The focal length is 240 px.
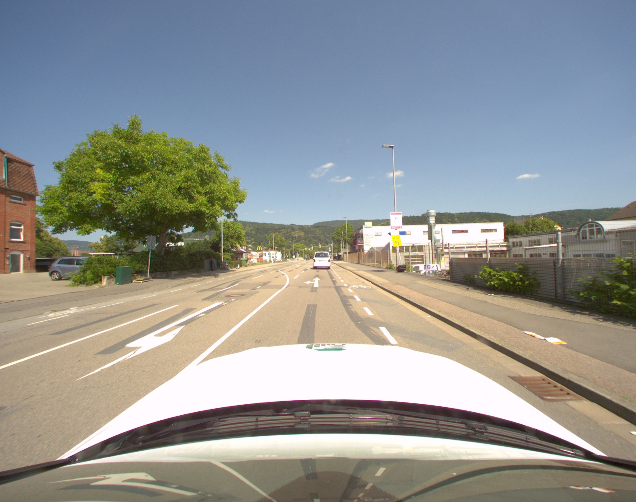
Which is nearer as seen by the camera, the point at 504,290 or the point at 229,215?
the point at 504,290

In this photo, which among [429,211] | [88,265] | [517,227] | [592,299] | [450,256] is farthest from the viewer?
[517,227]

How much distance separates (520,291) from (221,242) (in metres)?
32.6

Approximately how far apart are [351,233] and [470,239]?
31871 millimetres

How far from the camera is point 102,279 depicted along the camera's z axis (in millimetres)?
14070

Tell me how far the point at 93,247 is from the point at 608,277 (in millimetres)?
98815

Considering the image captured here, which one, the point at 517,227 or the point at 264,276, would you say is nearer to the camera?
the point at 264,276

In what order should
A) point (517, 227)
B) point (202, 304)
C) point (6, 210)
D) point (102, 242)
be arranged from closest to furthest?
1. point (202, 304)
2. point (6, 210)
3. point (517, 227)
4. point (102, 242)

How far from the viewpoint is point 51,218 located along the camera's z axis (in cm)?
1686

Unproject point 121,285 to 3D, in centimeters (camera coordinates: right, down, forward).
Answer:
(-1160, 201, 1465)

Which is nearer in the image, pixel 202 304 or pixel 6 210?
pixel 202 304

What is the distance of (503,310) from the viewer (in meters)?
5.73

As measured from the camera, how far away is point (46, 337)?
5.60m

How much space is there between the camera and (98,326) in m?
6.24

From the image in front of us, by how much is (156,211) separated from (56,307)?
7.20m

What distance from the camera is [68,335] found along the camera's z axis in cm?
561

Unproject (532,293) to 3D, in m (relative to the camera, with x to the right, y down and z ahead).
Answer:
(5.95, 1.17, 6.63)

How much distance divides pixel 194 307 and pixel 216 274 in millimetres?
18566

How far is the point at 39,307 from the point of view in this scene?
963 centimetres

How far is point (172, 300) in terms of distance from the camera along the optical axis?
404 inches

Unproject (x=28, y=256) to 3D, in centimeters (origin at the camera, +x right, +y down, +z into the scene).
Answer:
(-3224, 57, 2780)

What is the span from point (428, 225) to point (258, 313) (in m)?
37.4

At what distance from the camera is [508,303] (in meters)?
6.27
